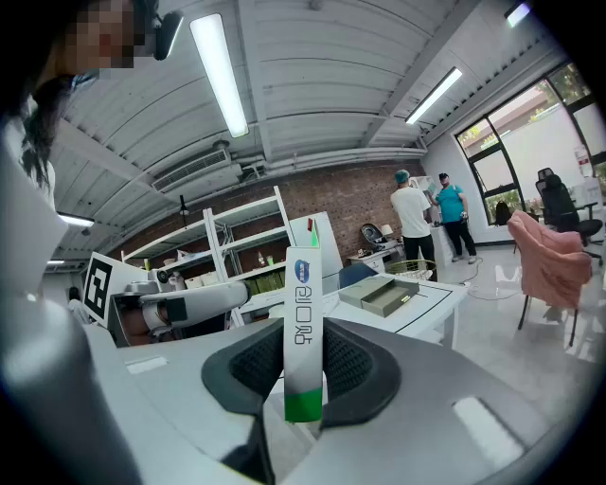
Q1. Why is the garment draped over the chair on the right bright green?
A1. It isn't green; the garment draped over that chair is pink.

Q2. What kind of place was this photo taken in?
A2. An indoor workshop or lab

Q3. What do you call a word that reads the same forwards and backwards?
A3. It is called a palindrome.

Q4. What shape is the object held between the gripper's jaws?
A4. A tall, narrow box

Q5. closest to cam between pixel x=372, y=204 and pixel x=370, y=273?
A5. pixel x=370, y=273

Q6. For my depth test, please say which of pixel x=291, y=152 and pixel x=324, y=133 is the farther object.
A6. pixel x=291, y=152

Q7. How far away does the spot @ x=384, y=294 sit from the point where this was shot? Answer in centimeters.
A7. 62 cm

Q8. I'd like the distance from the camera to pixel x=365, y=226. Answer in centimeters.
A8. 263 cm

